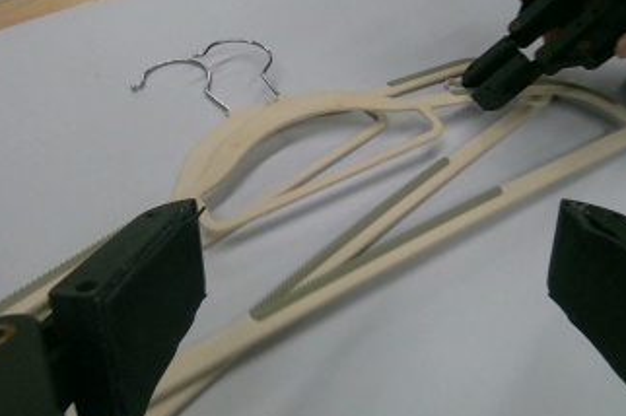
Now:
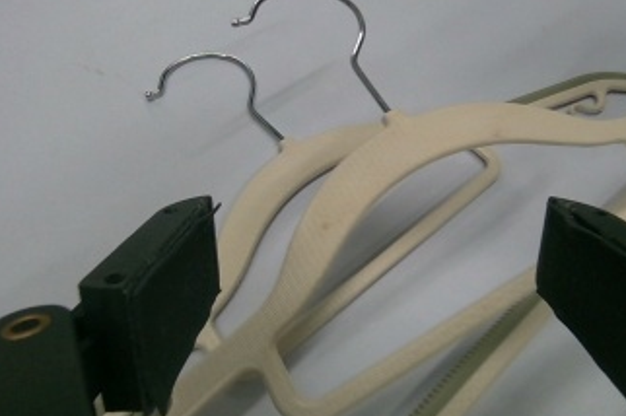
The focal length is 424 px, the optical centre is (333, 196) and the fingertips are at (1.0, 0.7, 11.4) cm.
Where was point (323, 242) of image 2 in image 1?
[233, 153]
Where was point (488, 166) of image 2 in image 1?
[379, 120]
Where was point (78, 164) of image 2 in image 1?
[83, 131]
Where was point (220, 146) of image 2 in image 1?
[185, 116]
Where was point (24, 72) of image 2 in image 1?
[42, 77]
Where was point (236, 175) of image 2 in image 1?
[196, 133]
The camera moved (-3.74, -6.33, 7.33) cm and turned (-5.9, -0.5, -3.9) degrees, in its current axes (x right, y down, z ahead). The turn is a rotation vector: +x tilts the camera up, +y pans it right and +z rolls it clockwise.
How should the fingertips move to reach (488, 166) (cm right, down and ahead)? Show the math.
Match in image 1: (379, 120)
Lens distortion: small
With the camera's turn undone = (379, 120) rotated by (5.9, 0.5, 3.9) degrees = (391, 77)
Parallax in x = 391 - 488 = -97 px
Pixels from centre = 391 - 333 = 58 px
Depth = (focal length · move right - pixels from centre · move ahead) / parallax = (424 · (-3.74) - 58 · 7.33) / (-97) = (-1585.76 - 425.14) / (-97) = -2010.9 / (-97) = 20.7 cm
Right of the camera = (x - centre x) · depth / focal length = (488 - 333) · 20.7 / 424 = 7.6 cm
Down from the camera = (y - centre y) · depth / focal length = (166 - 196) · 20.7 / 424 = -1.5 cm
Offset = (right, down, depth) - fingertips = (7.6, -1.5, 20.7) - (1.0, 0.7, 11.4) = (6.6, -2.2, 9.3) cm
Between the fingers? no
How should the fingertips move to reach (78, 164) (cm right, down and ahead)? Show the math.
Match in image 1: (83, 131)
Lens distortion: small
With the camera's turn undone = (83, 131) rotated by (5.9, 0.5, 3.9) degrees = (89, 69)
Parallax in y = 69 - 164 = -95 px
Pixels from centre = 69 - 196 = -127 px
Depth = (focal length · move down - pixels from centre · move ahead) / parallax = (424 · (-6.33) - (-127) · 7.33) / (-95) = (-2683.92 - (-930.91)) / (-95) = -1753.01 / (-95) = 18.5 cm
Right of the camera = (x - centre x) · depth / focal length = (78 - 333) · 18.5 / 424 = -11.1 cm
Down from the camera = (y - centre y) · depth / focal length = (164 - 196) · 18.5 / 424 = -1.4 cm
Offset = (right, down, depth) - fingertips = (-11.1, -1.4, 18.5) - (1.0, 0.7, 11.4) = (-12.1, -2.1, 7.1) cm
Between the fingers? no
